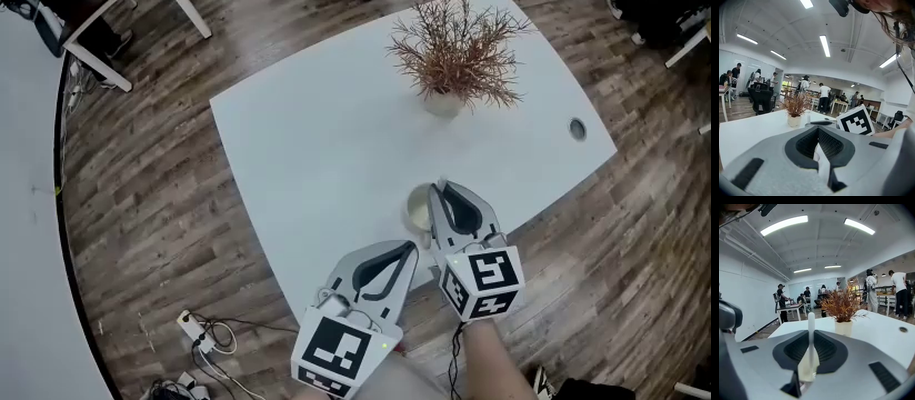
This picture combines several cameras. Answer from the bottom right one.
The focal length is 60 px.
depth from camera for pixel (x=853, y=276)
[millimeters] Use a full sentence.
Pixel (x=853, y=276) lies at roughly 3860 millimeters from the camera.
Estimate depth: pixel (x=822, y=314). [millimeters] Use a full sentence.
The depth of pixel (x=822, y=314) is 1544 millimeters.
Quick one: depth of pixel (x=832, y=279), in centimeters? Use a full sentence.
The depth of pixel (x=832, y=279) is 469.6 centimeters.
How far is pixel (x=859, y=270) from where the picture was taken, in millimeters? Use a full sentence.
The z-distance from the camera to pixel (x=859, y=270) is 3125 millimeters.
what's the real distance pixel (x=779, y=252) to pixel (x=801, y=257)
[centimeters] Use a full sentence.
From pixel (x=779, y=252) to pixel (x=801, y=257) it is 144.2 centimeters.
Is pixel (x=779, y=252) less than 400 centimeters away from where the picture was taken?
yes
